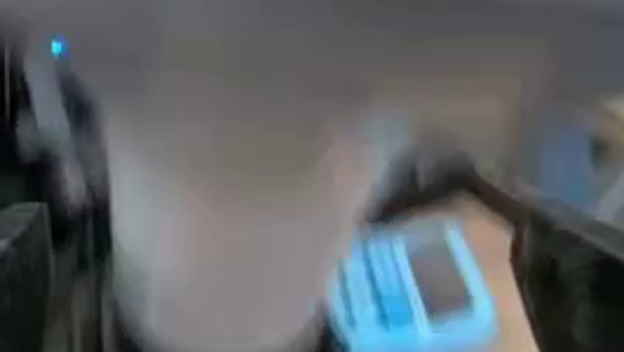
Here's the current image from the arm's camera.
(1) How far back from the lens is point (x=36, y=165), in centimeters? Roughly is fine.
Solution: 18 cm
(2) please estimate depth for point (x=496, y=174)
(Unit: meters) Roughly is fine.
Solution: 0.63 m
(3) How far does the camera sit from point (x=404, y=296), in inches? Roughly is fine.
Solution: 20 in
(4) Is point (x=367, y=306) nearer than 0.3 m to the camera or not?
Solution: No
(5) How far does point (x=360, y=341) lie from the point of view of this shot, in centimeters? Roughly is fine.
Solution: 49 cm
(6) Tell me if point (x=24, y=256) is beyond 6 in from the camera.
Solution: No
